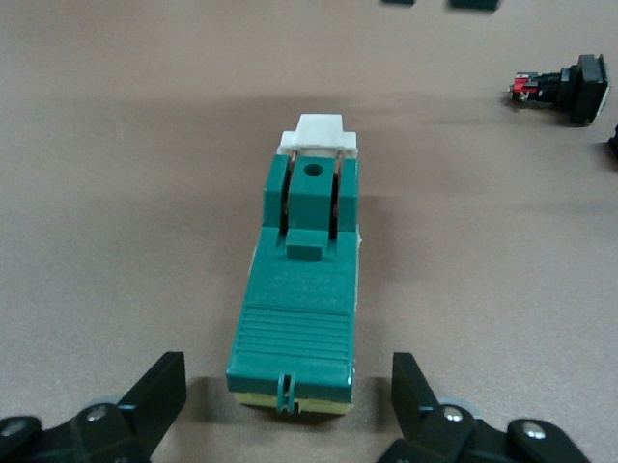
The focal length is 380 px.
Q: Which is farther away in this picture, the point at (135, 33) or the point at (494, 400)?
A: The point at (135, 33)
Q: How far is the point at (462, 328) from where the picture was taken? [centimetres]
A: About 16.8 cm
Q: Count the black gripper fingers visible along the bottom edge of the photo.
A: There are two gripper fingers.
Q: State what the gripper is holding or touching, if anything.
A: Nothing
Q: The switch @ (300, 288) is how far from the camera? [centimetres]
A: About 14.5 cm
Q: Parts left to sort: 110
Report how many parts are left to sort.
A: 110 parts
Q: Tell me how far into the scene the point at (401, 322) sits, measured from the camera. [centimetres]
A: About 17.0 cm
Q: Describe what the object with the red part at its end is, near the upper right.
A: It is a small black component with a square head, resembling a panel-mount switch or button.
